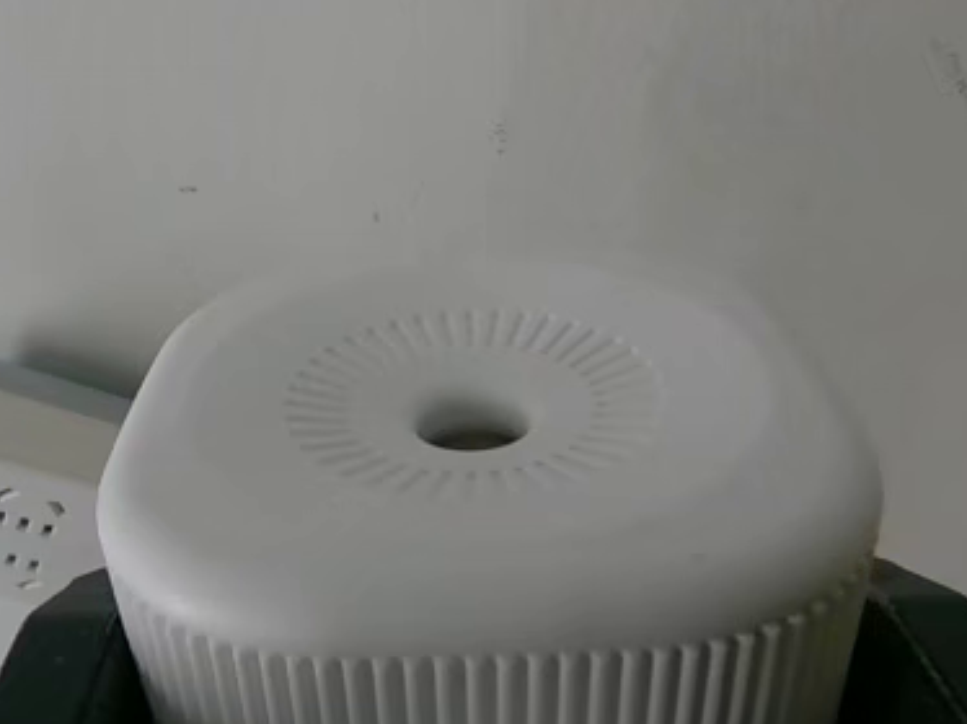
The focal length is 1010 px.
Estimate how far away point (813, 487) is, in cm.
6.6
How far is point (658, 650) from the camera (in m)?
0.062
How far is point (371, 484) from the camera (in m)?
0.070
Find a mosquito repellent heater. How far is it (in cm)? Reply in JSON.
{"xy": [487, 629], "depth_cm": 6.1}
